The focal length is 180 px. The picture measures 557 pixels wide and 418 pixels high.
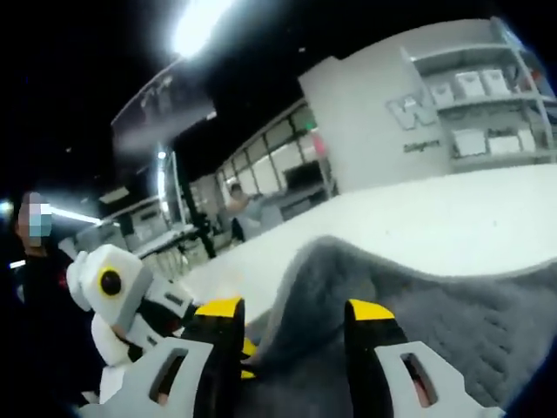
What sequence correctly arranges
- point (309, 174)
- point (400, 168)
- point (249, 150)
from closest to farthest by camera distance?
point (400, 168), point (309, 174), point (249, 150)

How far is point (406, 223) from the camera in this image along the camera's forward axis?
339mm

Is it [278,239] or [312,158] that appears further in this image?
[312,158]

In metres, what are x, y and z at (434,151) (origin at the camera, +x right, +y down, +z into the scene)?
(1.804, -0.827, 1.683)

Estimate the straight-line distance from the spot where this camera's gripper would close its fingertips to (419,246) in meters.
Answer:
0.220

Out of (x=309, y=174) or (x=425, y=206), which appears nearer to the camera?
(x=425, y=206)

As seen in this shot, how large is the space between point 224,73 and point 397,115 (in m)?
2.572

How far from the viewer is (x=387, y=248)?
278 mm

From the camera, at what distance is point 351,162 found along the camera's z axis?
2.540 m

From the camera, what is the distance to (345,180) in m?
2.703

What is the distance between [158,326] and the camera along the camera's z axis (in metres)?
0.117

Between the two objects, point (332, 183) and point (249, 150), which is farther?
point (249, 150)

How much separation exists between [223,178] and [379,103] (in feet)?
18.110

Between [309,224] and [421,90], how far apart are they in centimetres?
242.5

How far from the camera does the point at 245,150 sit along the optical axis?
5.114 meters

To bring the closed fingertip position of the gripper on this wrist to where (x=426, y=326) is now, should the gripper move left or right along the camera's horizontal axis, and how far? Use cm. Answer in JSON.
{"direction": "right", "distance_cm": 10.9}

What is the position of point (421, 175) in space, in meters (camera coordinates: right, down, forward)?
(1.704, -0.541, 1.923)

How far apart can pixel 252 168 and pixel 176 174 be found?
4.919 metres

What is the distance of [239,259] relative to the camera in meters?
0.479

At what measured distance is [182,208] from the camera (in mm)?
482

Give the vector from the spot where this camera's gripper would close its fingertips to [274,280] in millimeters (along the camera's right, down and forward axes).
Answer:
(-39, 56, 182)

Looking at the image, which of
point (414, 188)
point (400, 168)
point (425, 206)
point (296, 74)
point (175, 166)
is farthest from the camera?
point (296, 74)

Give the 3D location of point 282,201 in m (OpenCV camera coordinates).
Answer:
(-0.102, -0.192, 2.293)

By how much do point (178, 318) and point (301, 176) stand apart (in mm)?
3674

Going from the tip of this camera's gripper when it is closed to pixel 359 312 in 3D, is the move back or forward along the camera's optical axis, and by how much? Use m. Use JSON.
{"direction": "back", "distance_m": 0.044}

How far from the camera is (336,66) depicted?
6.661ft

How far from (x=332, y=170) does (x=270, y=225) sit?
127.0cm
